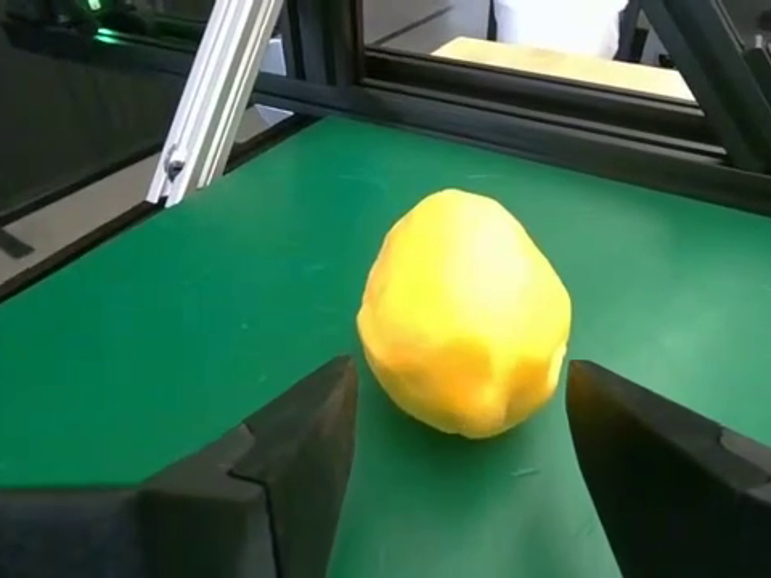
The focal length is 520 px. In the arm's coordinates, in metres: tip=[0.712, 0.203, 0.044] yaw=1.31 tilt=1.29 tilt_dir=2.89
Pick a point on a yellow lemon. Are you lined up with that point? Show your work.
Yellow lemon: at (465, 315)
Where the gripper would land, going straight down: (467, 379)
Offset right in the picture: about -0.002 m
Offset up in the picture: about 0.006 m
Picture right, in the arm's axes = (cos(yaw), sin(yaw)) = (cos(1.31), sin(1.31)) = (0.258, 0.966)
Picture up, in the arm's axes = (-sin(yaw), cos(yaw)) = (-0.966, 0.258)
Move = offset right * picture right + offset up * picture up = -0.002 * (0.258, 0.966) + 0.006 * (-0.966, 0.258) = (-0.006, 0.000) m
New position = tip + move = (0.712, 0.203) + (-0.006, 0.000) = (0.706, 0.203) m
Distance to move = sqrt((-0.006)^2 + 0.000^2) = 0.006 m
Lined up (within 0.02 m)? 0.006 < 0.02, so yes
